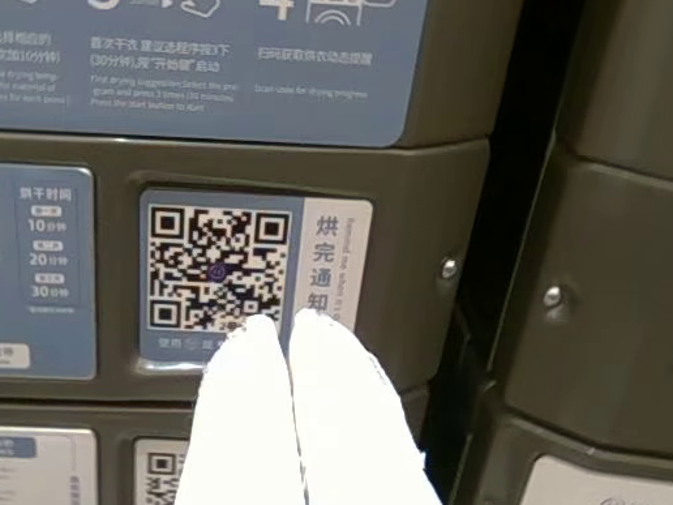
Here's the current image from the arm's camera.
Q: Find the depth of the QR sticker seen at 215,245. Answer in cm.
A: 37.0 centimeters.
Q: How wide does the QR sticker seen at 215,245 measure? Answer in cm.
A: Roughly 6.2 centimeters.
